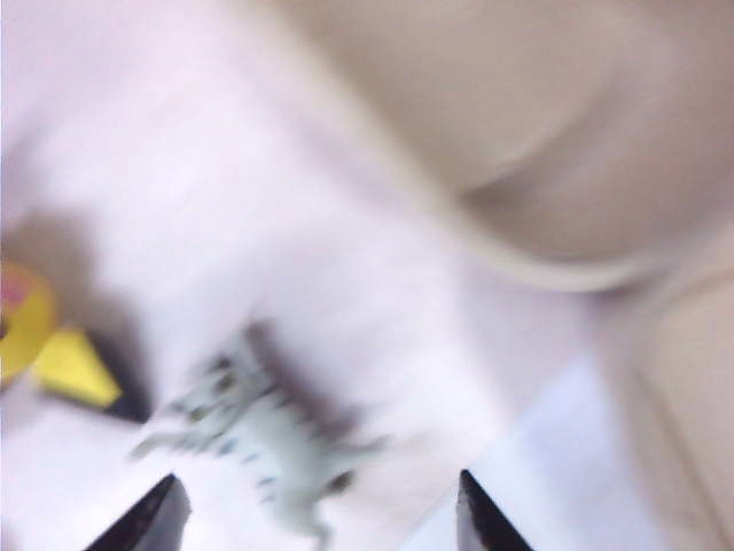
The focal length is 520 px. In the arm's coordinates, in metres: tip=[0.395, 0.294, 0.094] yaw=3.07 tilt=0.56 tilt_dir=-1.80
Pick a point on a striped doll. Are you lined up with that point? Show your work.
Striped doll: pixel (270, 441)
Where the gripper would land: (326, 399)
Gap right in the image ≈ -0.016 m
Gap up in the image ≈ -0.012 m
Image right, in the arm's axes = (cos(yaw), sin(yaw)) = (cos(3.07), sin(3.07)) = (-0.997, 0.072)
Image up, in the arm's axes = (-sin(yaw), cos(yaw)) = (-0.072, -0.997)
Move = gap right * image right + gap up * image up = -0.016 * (-0.997, 0.072) + (-0.012) * (-0.072, -0.997) = (0.017, 0.011) m
New position = tip + move = (0.395, 0.294) + (0.017, 0.011) = (0.412, 0.305) m
Length of the move = sqrt(0.017^2 + 0.011^2) = 0.02025 m
Lined up (within 0.02 m)? 0.02025 >= 0.02, so no
